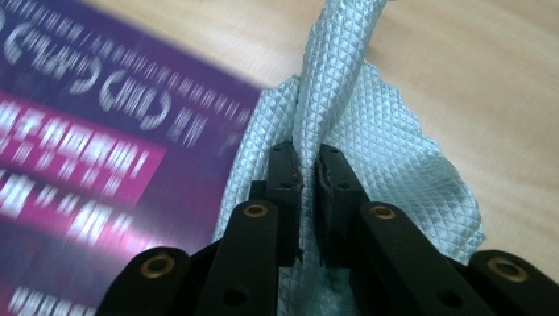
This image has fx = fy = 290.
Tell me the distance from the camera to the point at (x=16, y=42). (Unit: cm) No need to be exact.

12 cm

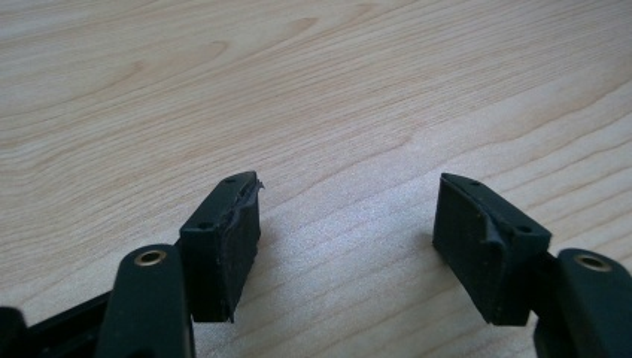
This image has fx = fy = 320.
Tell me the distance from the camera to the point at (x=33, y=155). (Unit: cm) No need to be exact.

13 cm

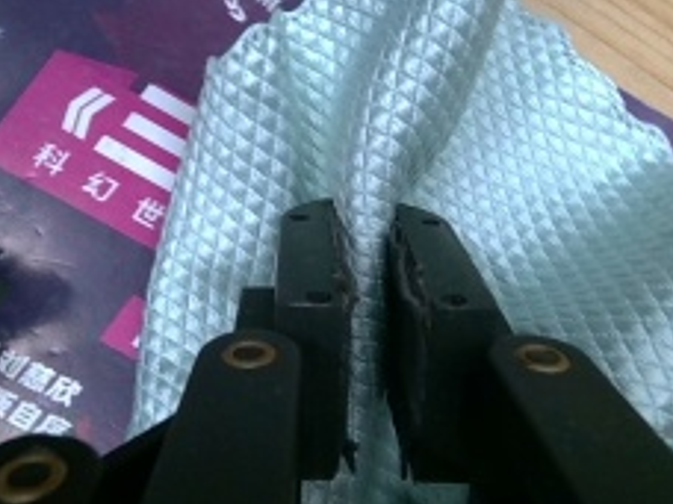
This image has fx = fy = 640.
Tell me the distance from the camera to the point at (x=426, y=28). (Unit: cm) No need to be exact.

9 cm

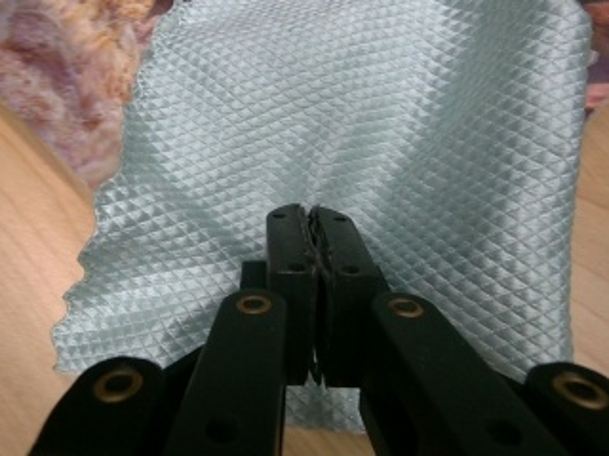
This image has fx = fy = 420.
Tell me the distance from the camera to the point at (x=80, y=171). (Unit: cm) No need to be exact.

11 cm

